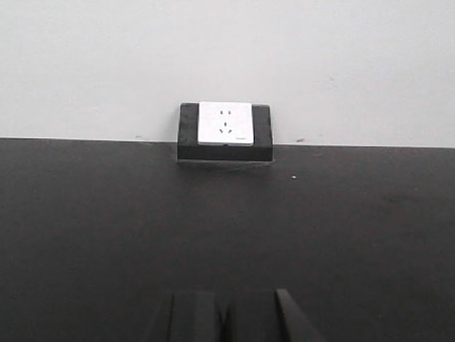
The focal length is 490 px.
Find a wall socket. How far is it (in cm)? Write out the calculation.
Position in the image: (224, 124)
Endpoints: (197, 123), (252, 123)
Size in pixels = 252 - 197 = 55 px
True size ≈ 8.5 cm
Depth = focal length * true size / size in pixels = 490 * 8.5 / 55 = 75.7 cm
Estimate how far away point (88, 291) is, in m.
0.434
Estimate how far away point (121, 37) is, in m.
0.771
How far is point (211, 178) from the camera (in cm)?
69.1
